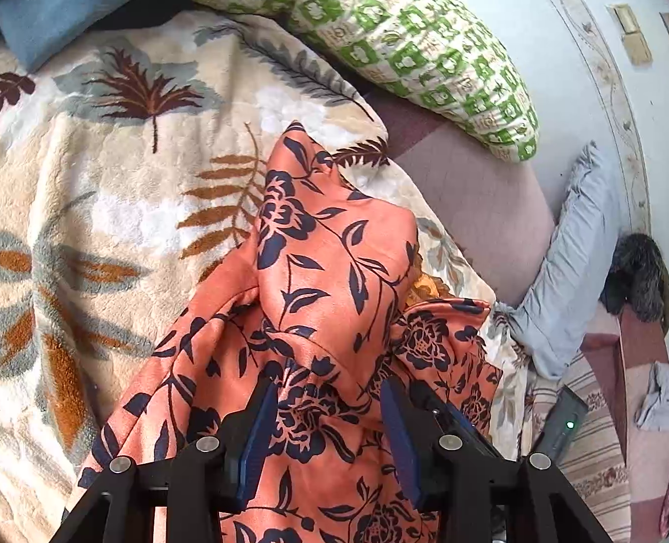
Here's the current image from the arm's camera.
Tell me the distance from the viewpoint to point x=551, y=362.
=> 703mm
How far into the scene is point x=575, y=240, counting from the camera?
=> 631mm
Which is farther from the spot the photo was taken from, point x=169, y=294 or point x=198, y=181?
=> point x=198, y=181
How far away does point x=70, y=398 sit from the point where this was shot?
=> 107mm
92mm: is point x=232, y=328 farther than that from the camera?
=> yes
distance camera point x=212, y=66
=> 256mm
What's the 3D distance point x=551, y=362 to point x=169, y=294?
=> 924mm
